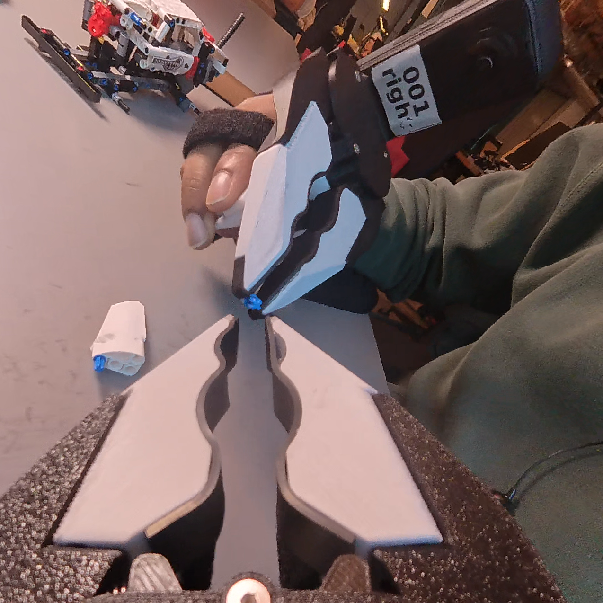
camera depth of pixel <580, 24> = 238.2 inches.
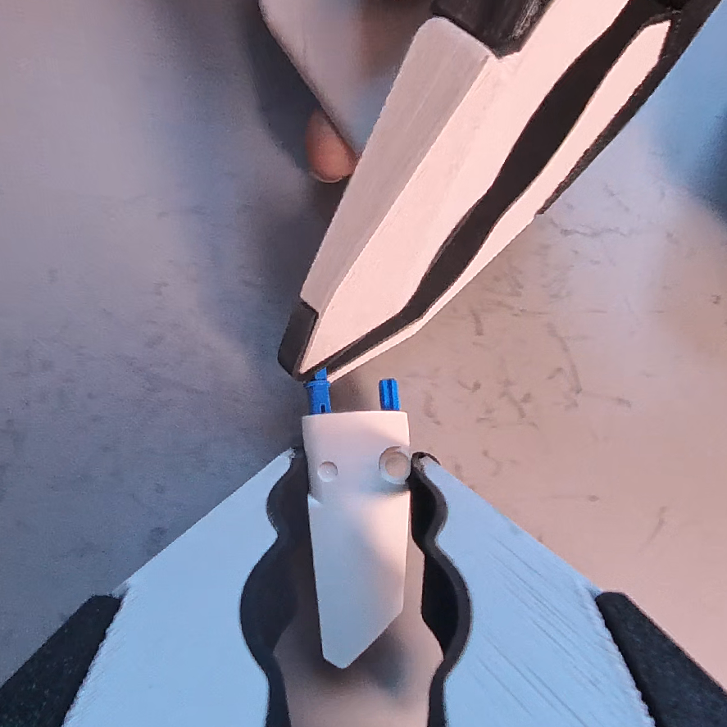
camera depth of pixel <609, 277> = 7.7 inches.
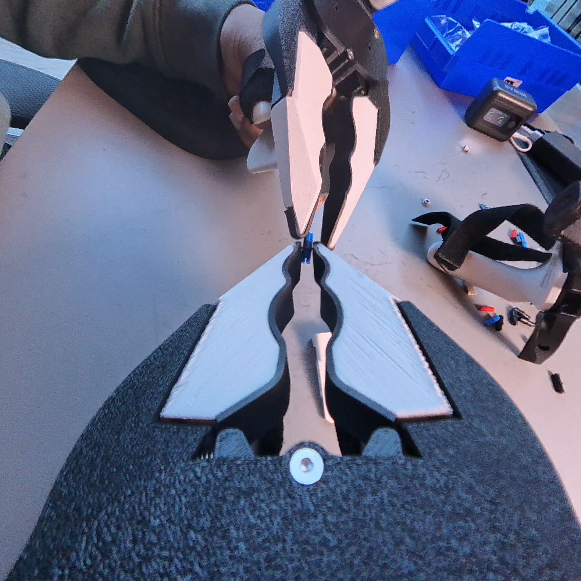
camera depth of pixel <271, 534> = 1.8 inches.
